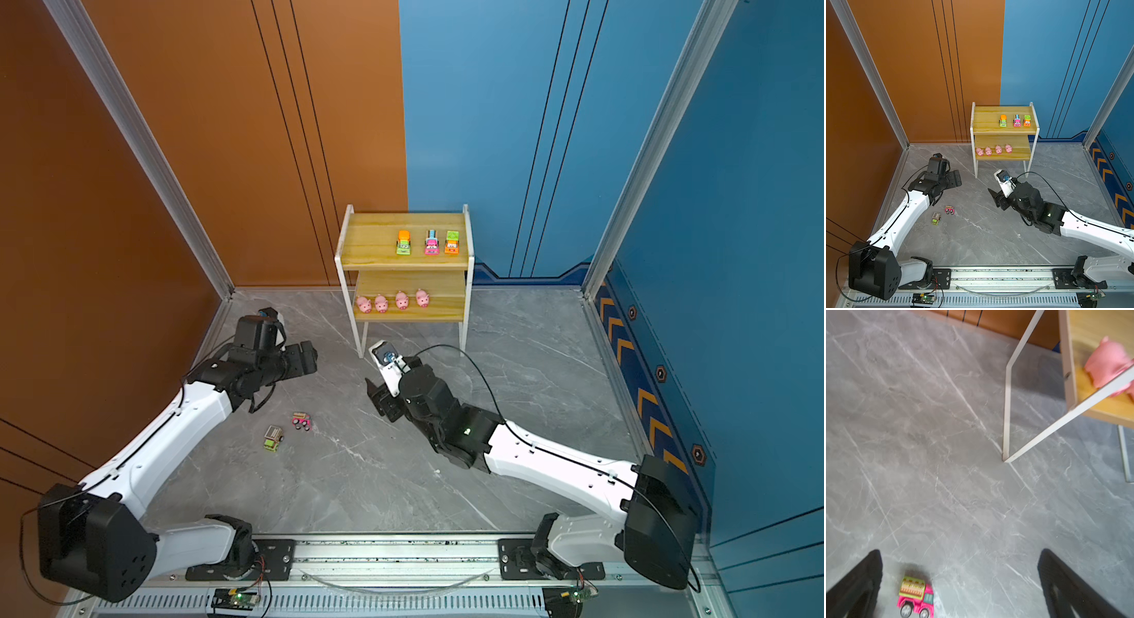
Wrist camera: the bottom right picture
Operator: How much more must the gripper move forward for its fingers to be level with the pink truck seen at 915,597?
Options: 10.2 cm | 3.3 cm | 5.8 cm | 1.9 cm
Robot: 5.8 cm
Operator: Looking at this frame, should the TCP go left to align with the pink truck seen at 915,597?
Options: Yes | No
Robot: Yes
